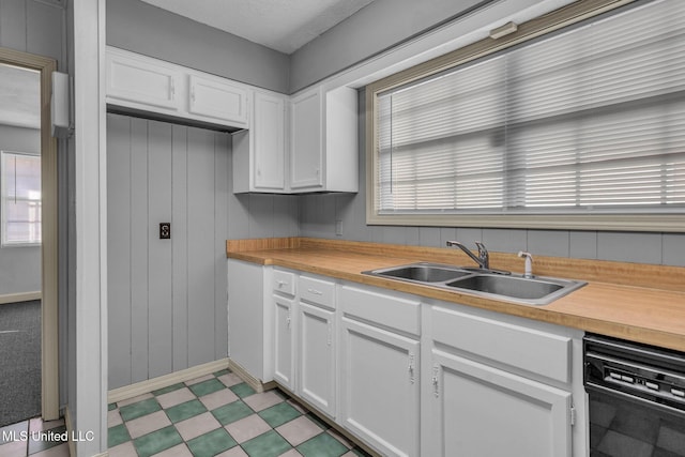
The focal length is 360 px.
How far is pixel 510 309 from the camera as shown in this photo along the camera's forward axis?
1.20 meters

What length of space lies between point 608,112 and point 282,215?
7.89 feet

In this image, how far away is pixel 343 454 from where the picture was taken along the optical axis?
1843 millimetres

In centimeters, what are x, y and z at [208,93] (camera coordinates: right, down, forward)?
(-96, -96, 258)

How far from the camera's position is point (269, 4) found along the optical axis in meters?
2.40

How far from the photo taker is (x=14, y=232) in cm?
494

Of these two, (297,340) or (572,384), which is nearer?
(572,384)

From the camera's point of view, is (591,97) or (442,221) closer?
(591,97)

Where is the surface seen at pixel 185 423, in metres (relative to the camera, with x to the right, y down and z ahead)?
(-0.92, 1.14, 2.12)

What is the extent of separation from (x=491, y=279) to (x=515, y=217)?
14.2 inches

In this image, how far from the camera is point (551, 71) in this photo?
178cm

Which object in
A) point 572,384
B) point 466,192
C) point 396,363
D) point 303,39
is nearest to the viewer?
point 572,384

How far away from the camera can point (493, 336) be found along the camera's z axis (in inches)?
49.6

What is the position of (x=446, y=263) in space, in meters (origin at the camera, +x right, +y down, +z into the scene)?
(0.62, 0.21, 2.15)

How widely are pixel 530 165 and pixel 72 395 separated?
2654 mm

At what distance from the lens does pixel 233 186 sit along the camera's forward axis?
2918 mm

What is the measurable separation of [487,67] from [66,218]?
259 cm

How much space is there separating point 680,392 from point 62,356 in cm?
294

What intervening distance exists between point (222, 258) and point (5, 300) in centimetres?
407

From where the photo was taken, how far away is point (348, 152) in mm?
2723

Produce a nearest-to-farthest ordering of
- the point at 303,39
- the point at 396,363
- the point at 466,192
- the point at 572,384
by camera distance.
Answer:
the point at 572,384, the point at 396,363, the point at 466,192, the point at 303,39

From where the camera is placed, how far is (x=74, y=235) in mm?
1757

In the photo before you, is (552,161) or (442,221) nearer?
(552,161)
